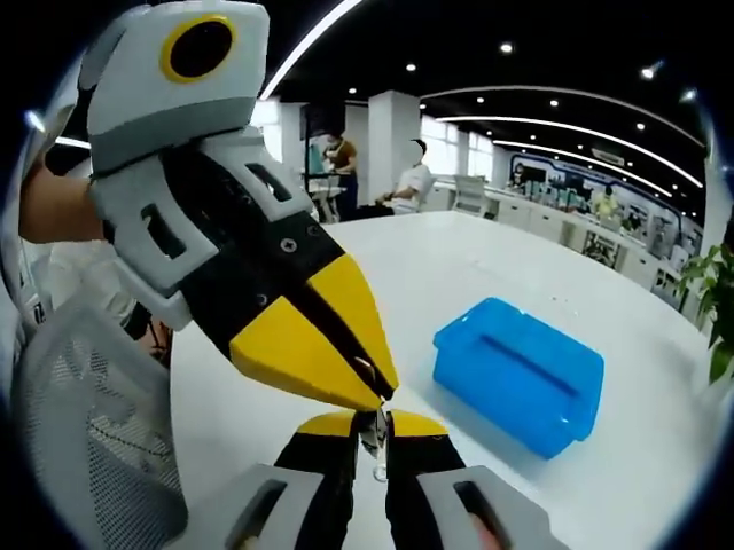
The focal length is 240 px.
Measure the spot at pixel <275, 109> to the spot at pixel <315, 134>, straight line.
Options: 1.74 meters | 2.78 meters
2.78 meters
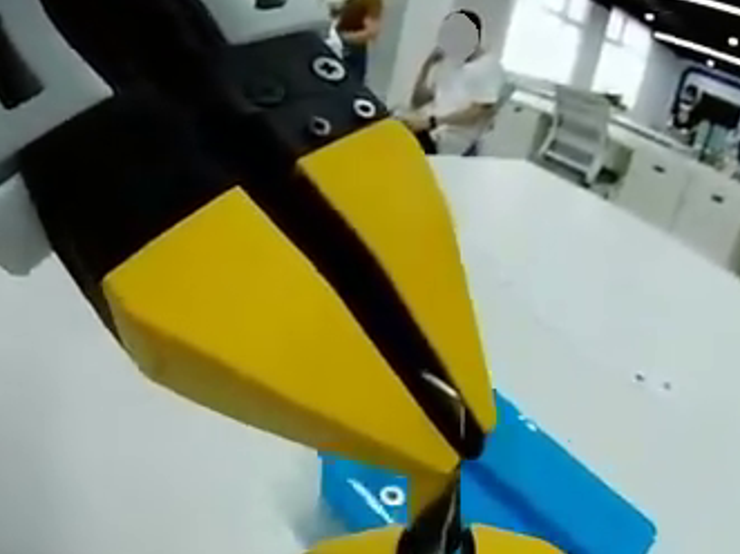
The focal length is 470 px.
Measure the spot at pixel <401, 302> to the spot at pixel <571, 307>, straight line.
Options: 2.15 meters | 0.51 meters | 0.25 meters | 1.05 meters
0.51 meters
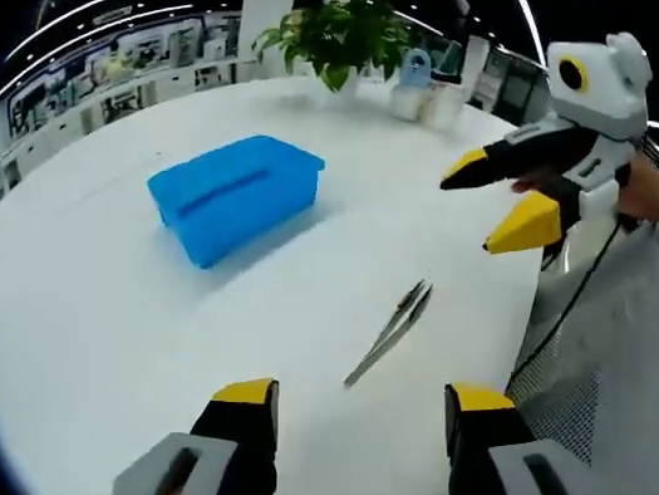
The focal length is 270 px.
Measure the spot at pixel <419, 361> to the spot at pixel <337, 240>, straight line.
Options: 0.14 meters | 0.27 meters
0.14 meters
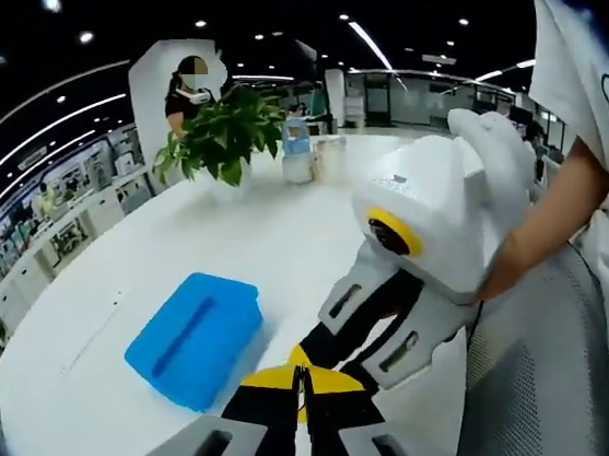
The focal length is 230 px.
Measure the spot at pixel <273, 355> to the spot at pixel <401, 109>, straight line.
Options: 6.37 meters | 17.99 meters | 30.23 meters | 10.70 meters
6.37 meters
